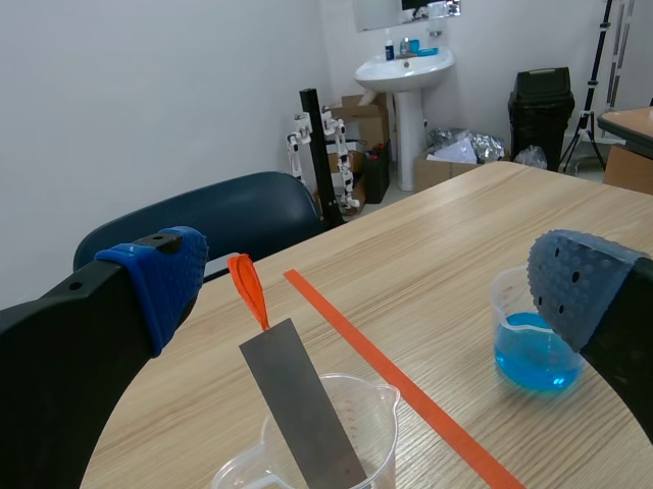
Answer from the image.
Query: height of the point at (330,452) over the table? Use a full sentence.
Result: The point at (330,452) is 1.8 inches above the table.
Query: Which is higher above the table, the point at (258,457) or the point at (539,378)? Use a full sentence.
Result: The one that's higher is the point at (258,457).
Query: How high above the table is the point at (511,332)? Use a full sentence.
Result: Relative to the table, the height of the point at (511,332) is 2.7 inches.
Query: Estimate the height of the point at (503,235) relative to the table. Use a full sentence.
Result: Measured up from the table, the point at (503,235) is at 0.0 inches.
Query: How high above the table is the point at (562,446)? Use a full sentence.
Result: The point at (562,446) is 0.0 inches above the table.
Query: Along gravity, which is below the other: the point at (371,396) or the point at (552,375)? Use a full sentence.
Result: The one that's lower is the point at (552,375).
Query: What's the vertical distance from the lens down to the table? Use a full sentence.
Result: The lens's height over the table is 12.7 inches.
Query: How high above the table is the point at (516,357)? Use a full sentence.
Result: Measured up from the table, the point at (516,357) is at 1.6 inches.
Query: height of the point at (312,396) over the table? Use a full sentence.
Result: Relative to the table, the height of the point at (312,396) is 3.2 inches.
